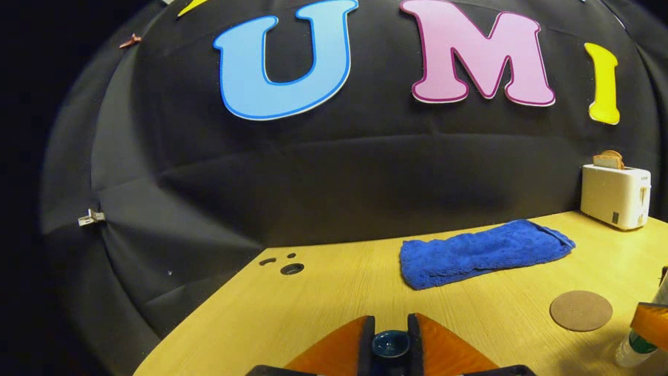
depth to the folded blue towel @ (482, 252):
34.0 centimeters
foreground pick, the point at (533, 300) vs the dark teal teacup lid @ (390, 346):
the dark teal teacup lid @ (390, 346)
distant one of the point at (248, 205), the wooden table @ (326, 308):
the point at (248, 205)
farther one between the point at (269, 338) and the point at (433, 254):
the point at (433, 254)
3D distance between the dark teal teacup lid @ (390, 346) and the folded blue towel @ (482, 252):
34.7 centimeters
